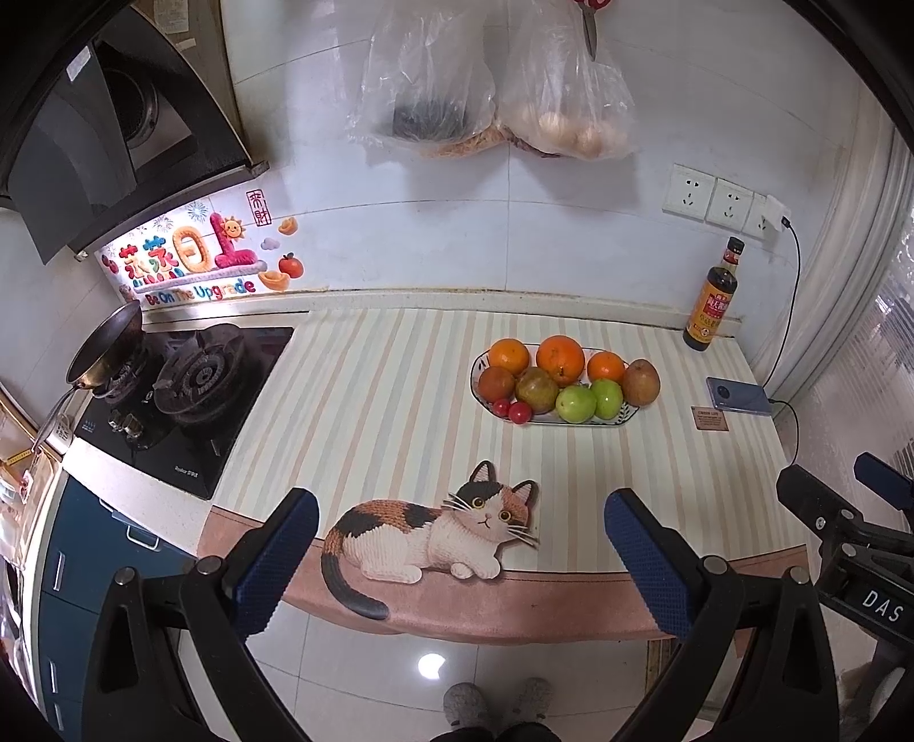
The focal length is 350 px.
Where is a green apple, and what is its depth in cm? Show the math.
Location: (576, 403)
Edge pixels: (576, 384), (576, 423)
Span in pixels = 423 − 384 = 39 px
Actual span ≈ 5.3 cm
Distance = focal length × actual span ÷ span in pixels = 350 × 5.3 ÷ 39 = 47.6 cm
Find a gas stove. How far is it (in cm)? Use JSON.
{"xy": [160, 428], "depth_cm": 52.6}
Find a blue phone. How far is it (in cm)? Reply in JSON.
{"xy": [731, 395], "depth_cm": 51.2}
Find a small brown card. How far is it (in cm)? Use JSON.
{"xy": [709, 418], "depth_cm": 49.4}
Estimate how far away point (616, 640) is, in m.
0.335
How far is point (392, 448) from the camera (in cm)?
49.9
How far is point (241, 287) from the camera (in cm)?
70.0
